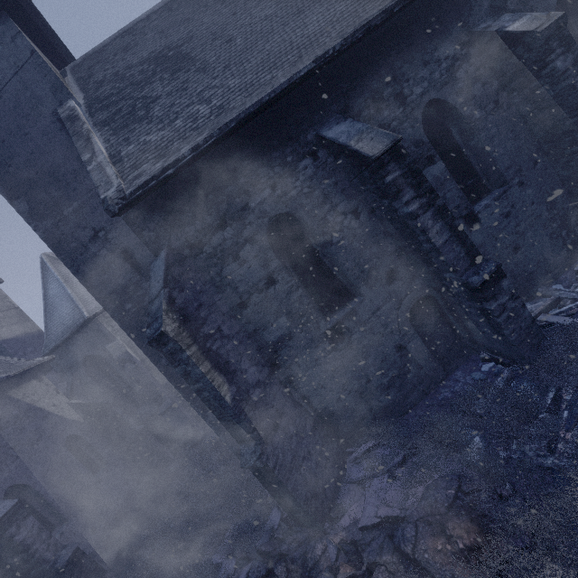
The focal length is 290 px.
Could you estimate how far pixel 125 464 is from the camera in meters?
13.0

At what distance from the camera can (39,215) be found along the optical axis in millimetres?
7609

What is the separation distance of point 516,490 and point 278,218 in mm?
6008

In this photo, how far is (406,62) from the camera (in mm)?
6316

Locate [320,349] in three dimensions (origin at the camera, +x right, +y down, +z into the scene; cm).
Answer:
(68, 134, 635)

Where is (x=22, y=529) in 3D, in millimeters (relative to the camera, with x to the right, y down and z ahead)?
(-6428, 5797, 6961)

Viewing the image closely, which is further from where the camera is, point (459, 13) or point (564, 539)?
point (459, 13)

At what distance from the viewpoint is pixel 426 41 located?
20.9 ft

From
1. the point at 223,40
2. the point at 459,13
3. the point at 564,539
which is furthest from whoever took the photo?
the point at 223,40

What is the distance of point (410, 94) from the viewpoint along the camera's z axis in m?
6.36

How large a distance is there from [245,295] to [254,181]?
238 cm

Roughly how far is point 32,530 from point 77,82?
472 inches

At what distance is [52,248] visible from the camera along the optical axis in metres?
7.68

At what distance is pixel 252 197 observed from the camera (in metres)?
5.98

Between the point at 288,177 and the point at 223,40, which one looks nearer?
the point at 288,177

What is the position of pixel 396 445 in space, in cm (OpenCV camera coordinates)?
(208, 305, 563)

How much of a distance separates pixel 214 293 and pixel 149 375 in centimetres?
985

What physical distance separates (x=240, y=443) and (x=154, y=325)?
270 centimetres

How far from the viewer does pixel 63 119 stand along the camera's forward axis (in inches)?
283

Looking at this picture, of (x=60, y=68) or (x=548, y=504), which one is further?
(x=60, y=68)

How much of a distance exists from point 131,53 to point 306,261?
805cm

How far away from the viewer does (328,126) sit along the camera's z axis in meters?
6.00

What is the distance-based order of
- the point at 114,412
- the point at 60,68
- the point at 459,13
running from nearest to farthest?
the point at 459,13
the point at 60,68
the point at 114,412
